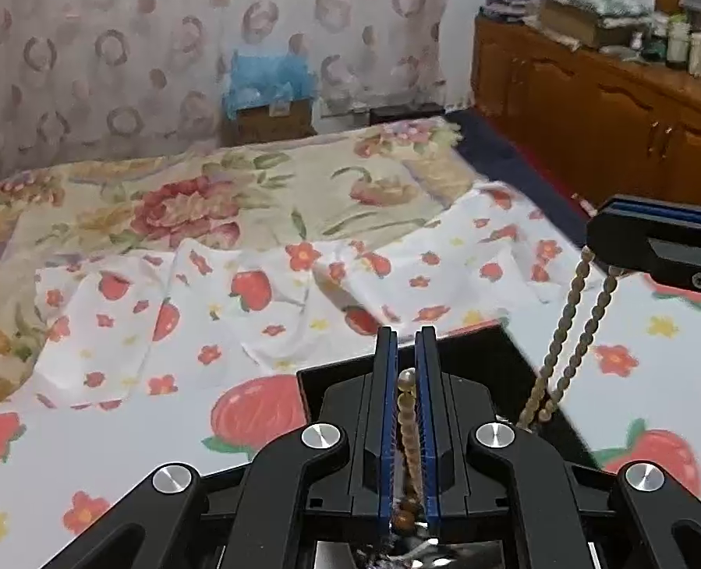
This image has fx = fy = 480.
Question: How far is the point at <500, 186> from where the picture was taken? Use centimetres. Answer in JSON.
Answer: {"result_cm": 100.5}

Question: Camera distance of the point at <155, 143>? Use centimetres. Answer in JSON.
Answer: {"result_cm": 188.0}

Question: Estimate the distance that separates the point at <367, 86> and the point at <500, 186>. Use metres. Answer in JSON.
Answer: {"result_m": 1.211}

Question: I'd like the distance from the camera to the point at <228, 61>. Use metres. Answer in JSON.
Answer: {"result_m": 1.789}

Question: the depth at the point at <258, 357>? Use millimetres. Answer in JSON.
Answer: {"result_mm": 683}

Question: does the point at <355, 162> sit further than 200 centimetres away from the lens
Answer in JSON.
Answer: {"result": false}

